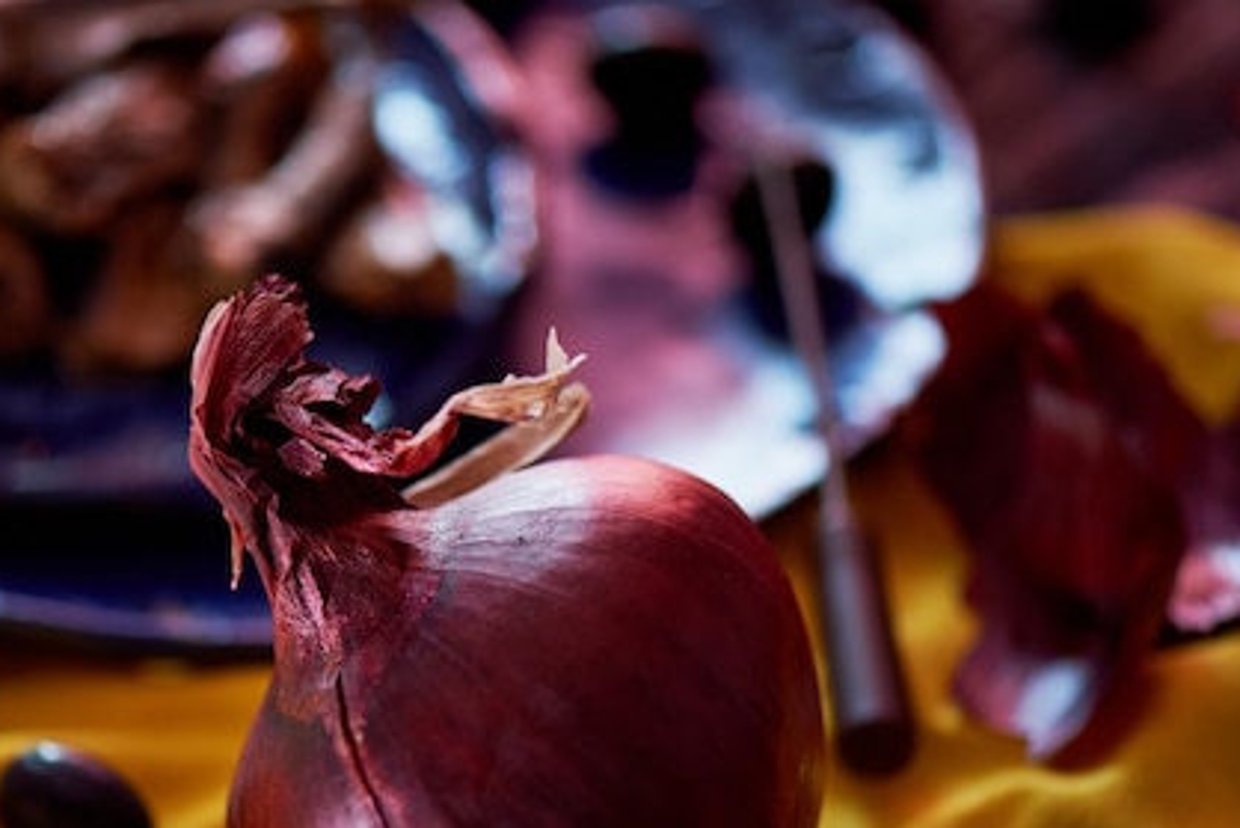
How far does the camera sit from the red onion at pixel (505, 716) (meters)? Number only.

0.379

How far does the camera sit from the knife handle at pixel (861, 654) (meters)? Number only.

0.473

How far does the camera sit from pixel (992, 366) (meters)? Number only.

0.502

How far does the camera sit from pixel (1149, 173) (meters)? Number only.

0.631

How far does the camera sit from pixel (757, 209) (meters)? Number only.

0.570

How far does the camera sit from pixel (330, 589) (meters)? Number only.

0.391

